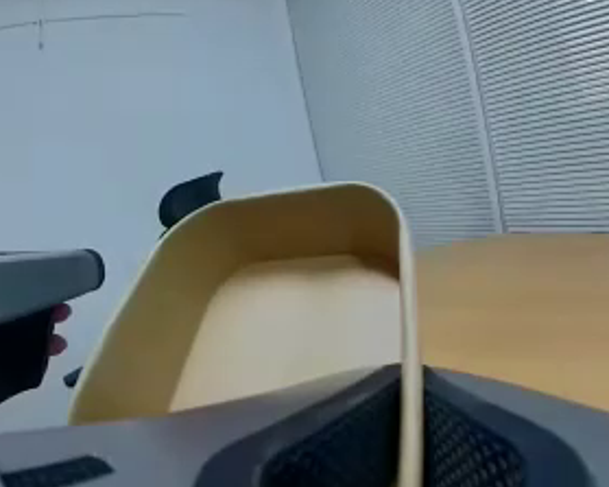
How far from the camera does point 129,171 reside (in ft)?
5.67

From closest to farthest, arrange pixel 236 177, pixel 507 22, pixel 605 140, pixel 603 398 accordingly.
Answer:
pixel 603 398 < pixel 605 140 < pixel 507 22 < pixel 236 177

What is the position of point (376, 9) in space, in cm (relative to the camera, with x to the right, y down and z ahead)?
(26.0, -104.4, 125.1)

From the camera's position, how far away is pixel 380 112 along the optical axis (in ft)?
4.68

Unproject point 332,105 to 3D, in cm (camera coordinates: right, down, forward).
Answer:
(12.7, -74.3, 171.6)

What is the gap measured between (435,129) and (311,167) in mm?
975

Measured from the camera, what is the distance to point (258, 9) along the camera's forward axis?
1952 millimetres

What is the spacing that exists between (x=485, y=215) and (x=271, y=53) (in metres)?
1.69

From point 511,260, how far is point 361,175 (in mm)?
1075

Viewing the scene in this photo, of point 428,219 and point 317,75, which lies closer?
point 428,219

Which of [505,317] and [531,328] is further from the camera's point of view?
[505,317]

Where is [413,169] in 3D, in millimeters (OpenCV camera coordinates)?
(466, -326, 1364)

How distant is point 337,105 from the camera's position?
1687 millimetres

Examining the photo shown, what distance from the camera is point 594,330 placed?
366mm

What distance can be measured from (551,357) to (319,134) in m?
1.75

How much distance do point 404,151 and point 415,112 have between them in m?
0.19

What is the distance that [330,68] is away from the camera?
5.382 feet

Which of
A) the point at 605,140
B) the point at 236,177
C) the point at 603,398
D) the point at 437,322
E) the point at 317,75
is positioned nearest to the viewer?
the point at 603,398

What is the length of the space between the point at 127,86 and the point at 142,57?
18.5cm

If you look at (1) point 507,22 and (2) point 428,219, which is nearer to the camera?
(1) point 507,22

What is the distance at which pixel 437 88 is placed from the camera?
112.0cm

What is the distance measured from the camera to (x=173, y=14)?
5.745ft

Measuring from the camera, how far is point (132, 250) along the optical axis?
5.756ft
